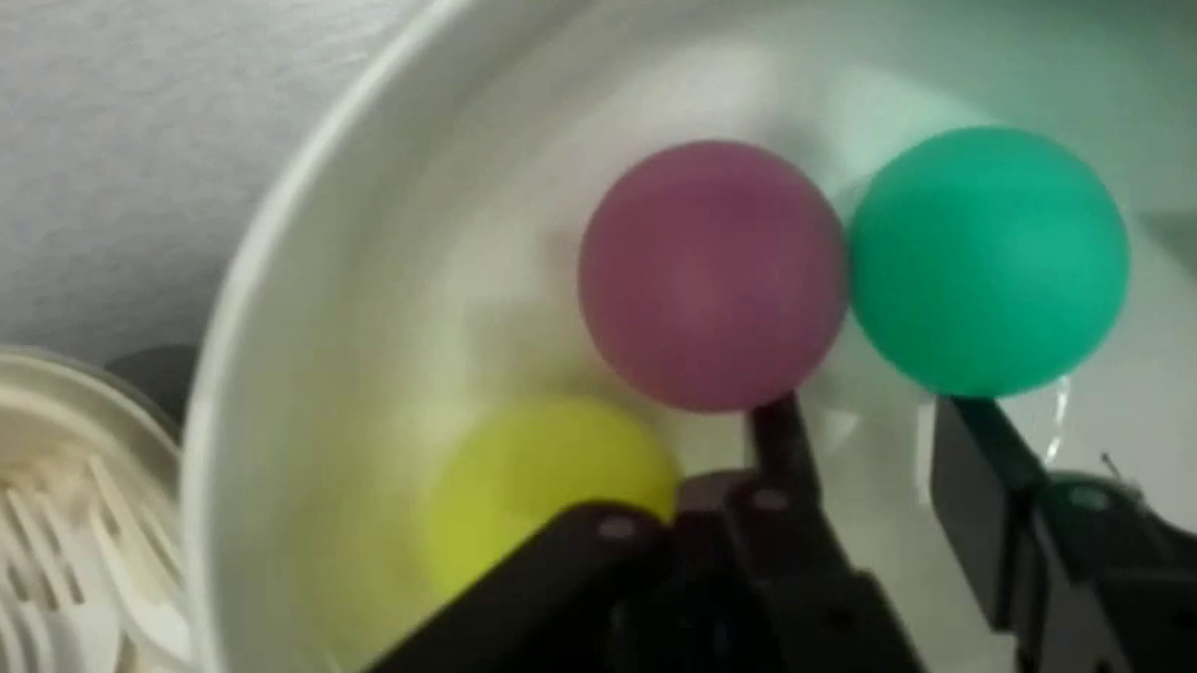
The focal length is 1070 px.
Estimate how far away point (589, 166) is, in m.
0.164
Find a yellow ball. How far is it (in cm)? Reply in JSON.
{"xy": [548, 472], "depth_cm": 15.6}
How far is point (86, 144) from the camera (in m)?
0.181
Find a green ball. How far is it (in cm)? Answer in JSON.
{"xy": [988, 264], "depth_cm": 14.4}
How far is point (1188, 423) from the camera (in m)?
0.176
